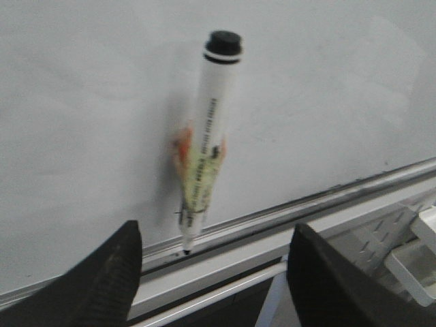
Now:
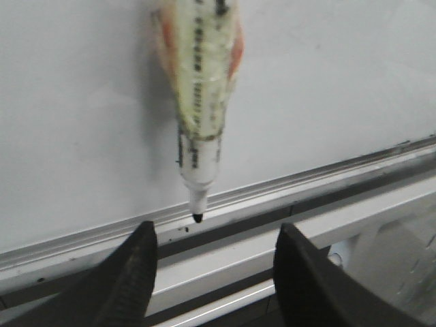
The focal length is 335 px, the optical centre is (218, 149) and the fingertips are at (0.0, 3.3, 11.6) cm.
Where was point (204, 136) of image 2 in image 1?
[197, 210]
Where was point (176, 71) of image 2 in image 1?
[185, 178]
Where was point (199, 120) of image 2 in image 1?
[195, 203]
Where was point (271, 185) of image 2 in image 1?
[238, 221]
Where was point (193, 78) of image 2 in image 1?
[195, 183]
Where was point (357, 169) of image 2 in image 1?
[300, 206]
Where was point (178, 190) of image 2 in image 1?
[175, 229]
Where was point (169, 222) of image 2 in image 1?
[165, 250]
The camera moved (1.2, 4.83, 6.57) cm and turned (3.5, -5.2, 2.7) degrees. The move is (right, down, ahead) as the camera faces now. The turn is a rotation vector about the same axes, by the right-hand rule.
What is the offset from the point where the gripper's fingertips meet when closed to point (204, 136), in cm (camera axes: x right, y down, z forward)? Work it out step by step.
In image 1: (197, 210)
Lens distortion: small
With the camera's turn undone = (197, 210) rotated by (-3.5, 5.2, -2.7) degrees = (231, 232)
Parallax in y = 232 − 136 = 96 px
Pixels from centre = 232 − 149 = 83 px
Depth = (focal length × move down − pixels from centre × move ahead) ÷ parallax = (335 × 4.83 − 83 × 6.57) ÷ 96 = (1618.05 − 545.31) ÷ 96 = 1072.74 ÷ 96 = 11.2 cm
Right of the camera = (x − centre x) × depth ÷ focal length = (204 − 218) × 11.2 ÷ 335 = -0.5 cm
Down from the camera = (y − centre y) × depth ÷ focal length = (136 − 149) × 11.2 ÷ 335 = -0.4 cm
From the fingertips = (right, down, depth) − fingertips = (-0.5, -0.4, 11.2) − (0.0, 3.3, 11.6) = (-0.5, -3.7, -0.4) cm
Between the fingers? no
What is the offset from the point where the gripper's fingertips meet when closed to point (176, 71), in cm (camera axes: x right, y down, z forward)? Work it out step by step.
In image 1: (185, 178)
Lens distortion: small
With the camera's turn undone = (185, 178) rotated by (-3.5, 5.2, -2.7) degrees = (217, 199)
Parallax in y = 199 − 71 = 128 px
Pixels from centre = 199 − 149 = 50 px
Depth = (focal length × move down − pixels from centre × move ahead) ÷ parallax = (335 × 4.83 − 50 × 6.57) ÷ 128 = (1618.05 − 328.5) ÷ 128 = 1289.55 ÷ 128 = 10.1 cm
Right of the camera = (x − centre x) × depth ÷ focal length = (176 − 218) × 10.1 ÷ 335 = -1.3 cm
Down from the camera = (y − centre y) × depth ÷ focal length = (71 − 149) × 10.1 ÷ 335 = -2.4 cm
From the fingertips = (right, down, depth) − fingertips = (-1.3, -2.4, 10.1) − (0.0, 3.3, 11.6) = (-1.3, -5.7, -1.5) cm
Between the fingers? no
